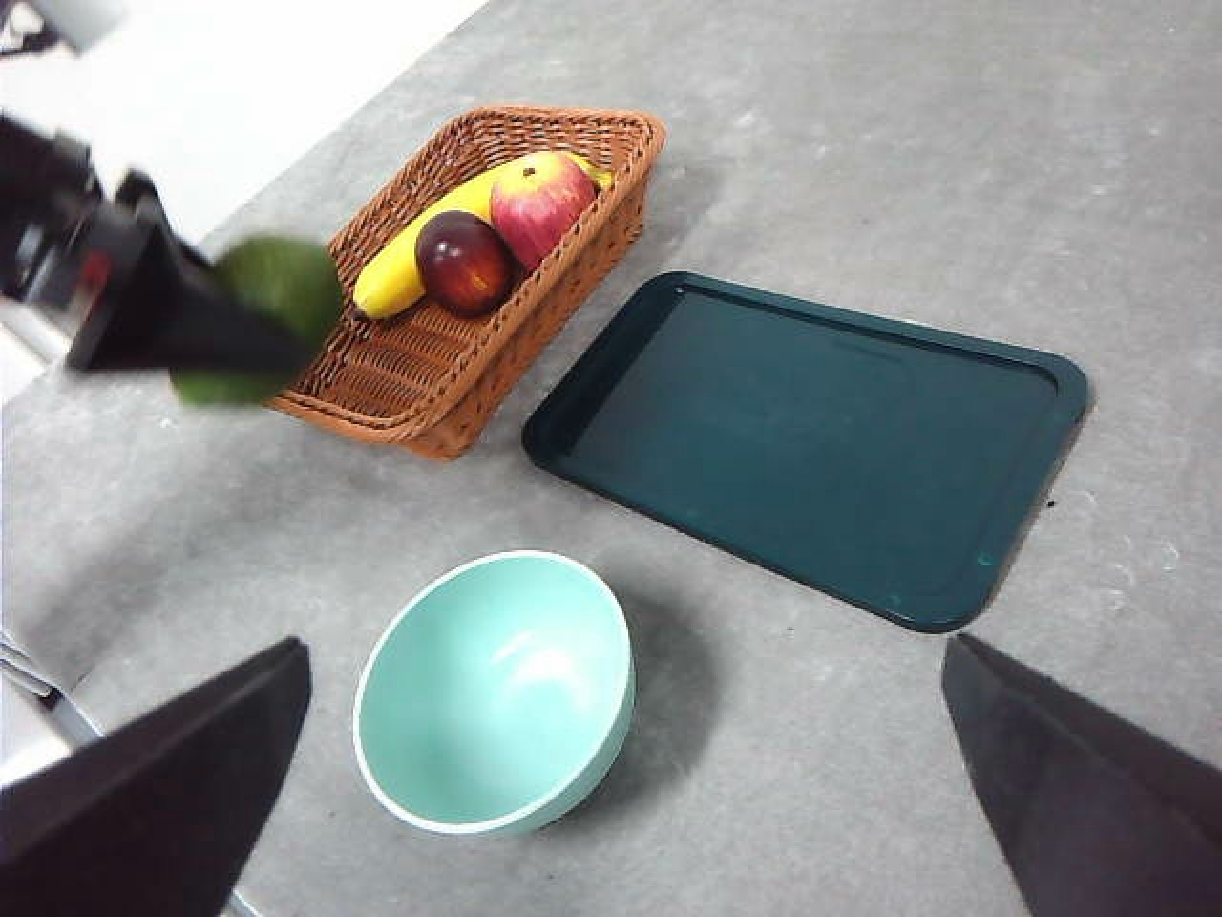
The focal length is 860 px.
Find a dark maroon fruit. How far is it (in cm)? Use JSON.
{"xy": [464, 262], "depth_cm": 53.7}
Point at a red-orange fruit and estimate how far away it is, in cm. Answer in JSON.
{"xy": [541, 201], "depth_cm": 53.2}
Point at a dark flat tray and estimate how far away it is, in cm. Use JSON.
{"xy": [810, 442], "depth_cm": 44.1}
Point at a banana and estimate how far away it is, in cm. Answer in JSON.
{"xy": [394, 277], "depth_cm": 57.1}
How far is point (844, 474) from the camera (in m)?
0.422
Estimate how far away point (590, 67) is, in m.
0.773
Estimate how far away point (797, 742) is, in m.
0.353
